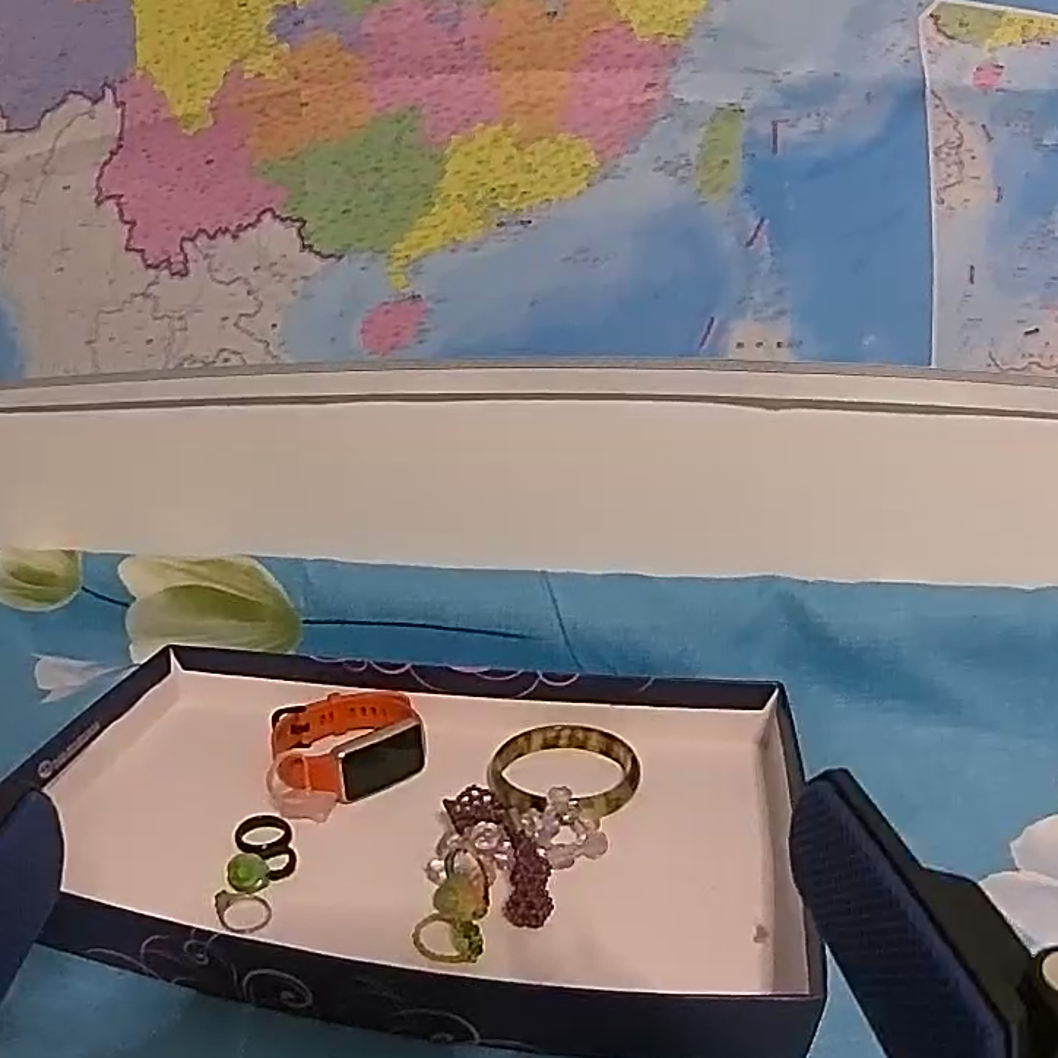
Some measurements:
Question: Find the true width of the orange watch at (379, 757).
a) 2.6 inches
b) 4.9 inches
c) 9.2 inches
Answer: a

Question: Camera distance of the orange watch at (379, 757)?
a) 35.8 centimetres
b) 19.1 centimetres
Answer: a

